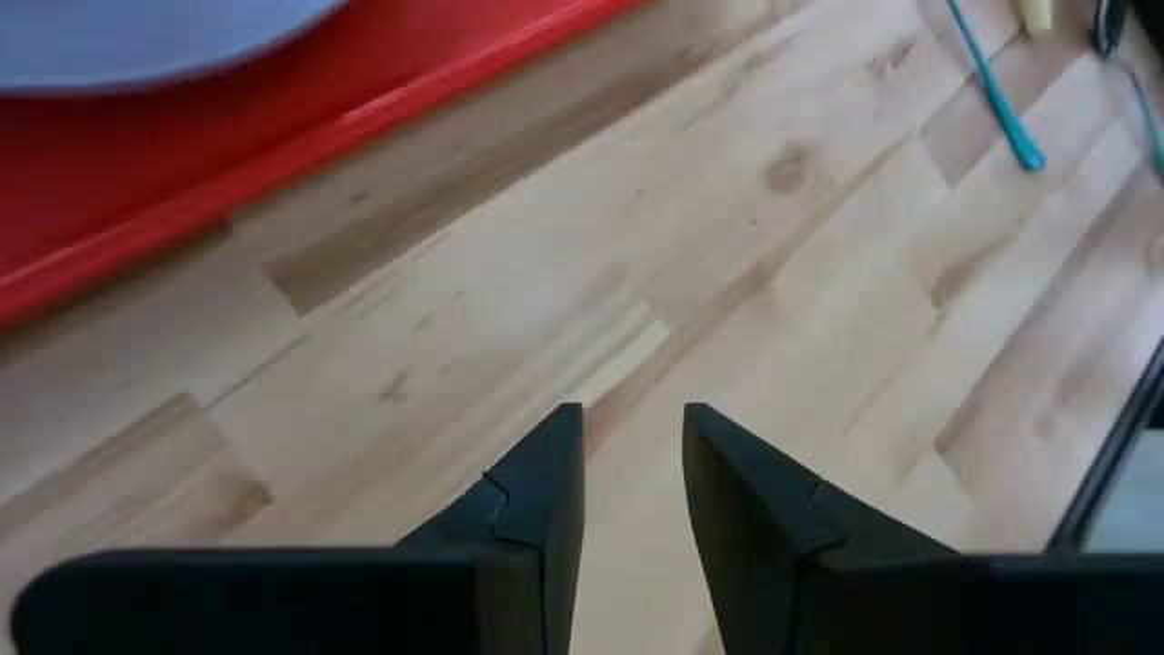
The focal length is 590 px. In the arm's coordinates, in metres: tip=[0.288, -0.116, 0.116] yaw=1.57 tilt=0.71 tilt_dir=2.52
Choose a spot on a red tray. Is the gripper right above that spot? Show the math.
Red tray: pixel (128, 166)
Spot straight below the gripper: (471, 446)
Error right in the image ≈ -0.114 m
Error up in the image ≈ 0.086 m
Image right, in the arm's axes = (cos(yaw), sin(yaw)) = (cos(1.57), sin(1.57)) = (0.001, 1.000)
Image up, in the arm's axes = (-sin(yaw), cos(yaw)) = (-1.000, 0.001)
Move = error right × image right + error up × image up = -0.114 × (0.001, 1.000) + 0.086 × (-1.000, 0.001) = (-0.086, -0.114) m
New position = tip + move = (0.288, -0.116) + (-0.086, -0.114) = (0.202, -0.230) m
Length of the move = √((-0.086)² + (-0.114)²) = 0.143 m
Lined up (within 0.02 m)? 0.143 ≥ 0.02, so no
